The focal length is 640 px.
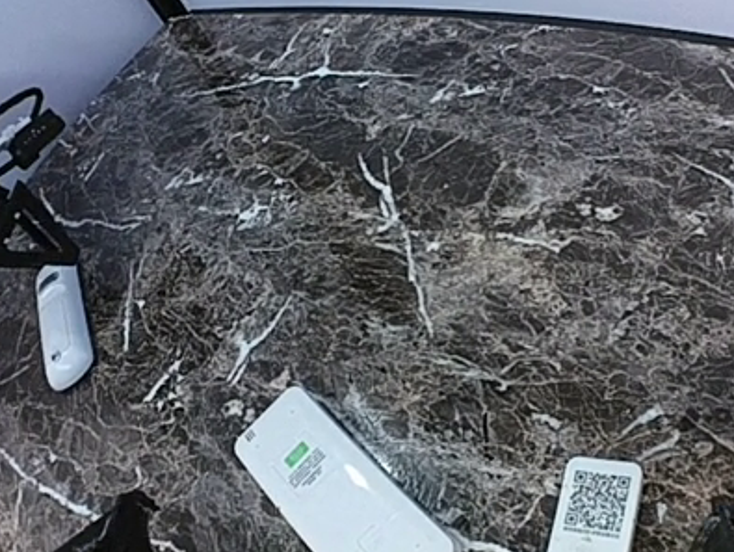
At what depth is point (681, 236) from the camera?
32.7cm

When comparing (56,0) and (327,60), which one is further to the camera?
(56,0)

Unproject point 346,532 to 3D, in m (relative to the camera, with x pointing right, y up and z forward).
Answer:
(-0.011, -0.127, 0.298)

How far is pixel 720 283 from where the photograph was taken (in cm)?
30.2

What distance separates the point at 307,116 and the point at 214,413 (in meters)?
0.263

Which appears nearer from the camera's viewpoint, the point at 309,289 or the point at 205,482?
the point at 205,482

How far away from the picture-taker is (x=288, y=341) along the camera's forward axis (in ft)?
1.315

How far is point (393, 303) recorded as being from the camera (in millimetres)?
384

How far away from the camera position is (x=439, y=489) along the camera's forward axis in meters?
0.309

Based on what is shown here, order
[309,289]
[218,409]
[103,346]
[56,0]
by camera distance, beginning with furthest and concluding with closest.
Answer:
[56,0], [103,346], [309,289], [218,409]

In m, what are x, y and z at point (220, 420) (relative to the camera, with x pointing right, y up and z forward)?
(-0.093, -0.091, 0.388)

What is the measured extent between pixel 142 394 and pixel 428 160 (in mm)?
261

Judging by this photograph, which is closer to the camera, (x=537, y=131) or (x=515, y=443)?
(x=515, y=443)

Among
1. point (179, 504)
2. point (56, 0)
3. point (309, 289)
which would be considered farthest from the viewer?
point (56, 0)

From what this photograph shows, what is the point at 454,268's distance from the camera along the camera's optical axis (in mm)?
379

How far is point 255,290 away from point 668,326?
26.8 centimetres

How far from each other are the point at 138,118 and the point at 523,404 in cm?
53.0

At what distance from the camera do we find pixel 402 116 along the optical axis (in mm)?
476

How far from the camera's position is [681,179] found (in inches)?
13.64

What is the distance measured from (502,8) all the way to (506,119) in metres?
0.157

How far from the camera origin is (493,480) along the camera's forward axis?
30.0 cm

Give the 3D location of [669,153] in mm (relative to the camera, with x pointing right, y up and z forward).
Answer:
(188, 75, 360)

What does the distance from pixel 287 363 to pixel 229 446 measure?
0.063m
